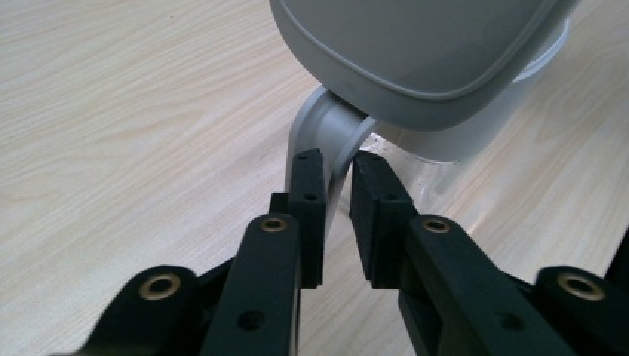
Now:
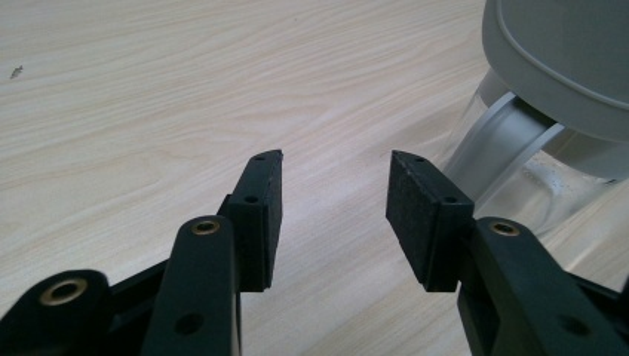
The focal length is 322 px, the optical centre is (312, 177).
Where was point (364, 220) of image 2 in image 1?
[241, 235]
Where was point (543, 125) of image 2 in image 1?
[362, 118]
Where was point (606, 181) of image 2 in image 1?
[452, 163]
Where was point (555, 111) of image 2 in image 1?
[363, 103]
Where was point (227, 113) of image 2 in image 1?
[84, 137]
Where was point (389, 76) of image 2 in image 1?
[274, 67]
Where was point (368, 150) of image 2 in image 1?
[248, 155]
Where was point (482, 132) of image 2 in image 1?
[307, 133]
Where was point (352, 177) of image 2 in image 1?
[229, 188]
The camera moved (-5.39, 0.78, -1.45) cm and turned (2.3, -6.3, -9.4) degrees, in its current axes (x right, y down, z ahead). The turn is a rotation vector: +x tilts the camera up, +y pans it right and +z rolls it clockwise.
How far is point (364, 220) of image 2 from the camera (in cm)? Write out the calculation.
Match in image 1: (241, 235)
Lens distortion: small
With the camera's turn undone = (241, 235) rotated by (-2.3, 6.3, 9.4) degrees = (267, 238)
Disparity in x = 267 - 364 = -97 px
Pixels from centre = 267 - 312 = -45 px
Depth = (focal length * move right - pixels from centre * move ahead) / disparity = (322 * (-5.39) - (-45) * (-1.45)) / (-97) = (-1735.58 - 65.25) / (-97) = -1800.83 / (-97) = 18.6 cm
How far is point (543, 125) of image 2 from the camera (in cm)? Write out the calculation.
Match in image 1: (362, 118)
Lens distortion: small
With the camera's turn undone = (362, 118) rotated by (-2.3, 6.3, 9.4) degrees = (407, 142)
Disparity in x = 407 - 543 = -136 px
Pixels from centre = 407 - 312 = 95 px
Depth = (focal length * move right - pixels from centre * move ahead) / disparity = (322 * (-5.39) - 95 * (-1.45)) / (-136) = (-1735.58 - (-137.75)) / (-136) = -1597.83 / (-136) = 11.7 cm
